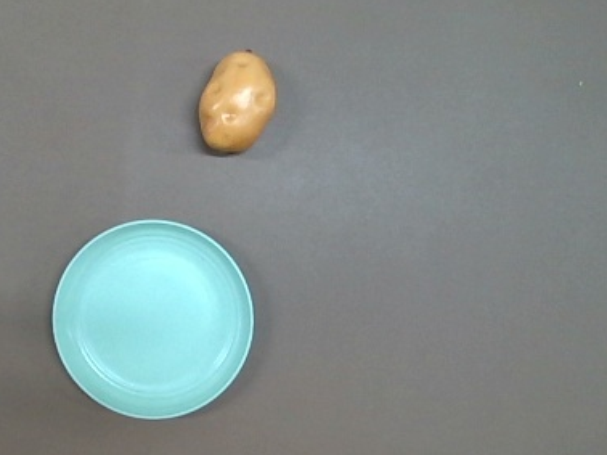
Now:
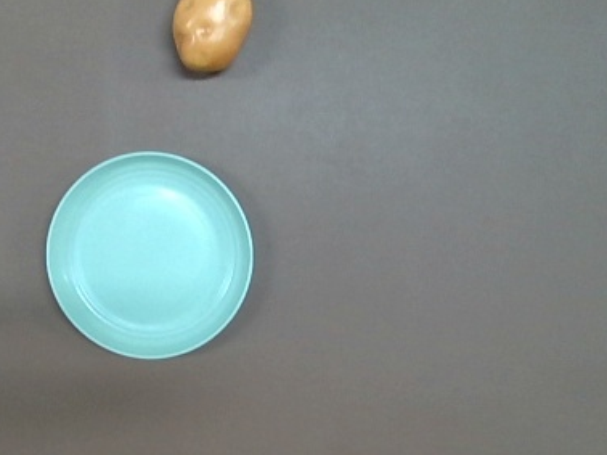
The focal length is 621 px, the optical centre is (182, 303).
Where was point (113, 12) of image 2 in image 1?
[143, 84]
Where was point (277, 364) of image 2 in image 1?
[265, 434]
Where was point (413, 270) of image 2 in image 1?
[405, 358]
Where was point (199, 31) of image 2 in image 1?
[225, 115]
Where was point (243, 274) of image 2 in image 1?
[242, 344]
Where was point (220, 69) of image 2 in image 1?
[240, 150]
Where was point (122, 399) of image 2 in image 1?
[111, 454]
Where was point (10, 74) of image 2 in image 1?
[38, 131]
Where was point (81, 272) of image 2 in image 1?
[85, 327]
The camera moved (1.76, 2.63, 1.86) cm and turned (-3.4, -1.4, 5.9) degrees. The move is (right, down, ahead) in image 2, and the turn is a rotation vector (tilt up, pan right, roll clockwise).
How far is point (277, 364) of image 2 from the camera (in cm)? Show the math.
Same point in image 1: (265, 434)
Lens distortion: small
Without the rotation = (265, 434) rotated by (3.4, 1.4, -5.9) degrees = (291, 387)
Shift in y = 387 - 364 = 23 px
Pixels from centre = 387 - 303 = 84 px
Depth = (focal length × move down - pixels from centre × move ahead) / shift = (621 × 2.63 - 84 × 1.86) / 23 = (1633.23 - 156.24) / 23 = 1476.99 / 23 = 64.2 cm
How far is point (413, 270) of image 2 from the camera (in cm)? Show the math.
Same point in image 1: (405, 358)
Lens distortion: small
Without the rotation = (405, 358) rotated by (3.4, 1.4, -5.9) degrees = (424, 297)
Shift in y = 297 - 270 = 27 px
Pixels from centre = 297 - 303 = -6 px
Depth = (focal length × move down - pixels from centre × move ahead) / shift = (621 × 2.63 - (-6) × 1.86) / 27 = (1633.23 - (-11.16)) / 27 = 1644.39 / 27 = 60.9 cm
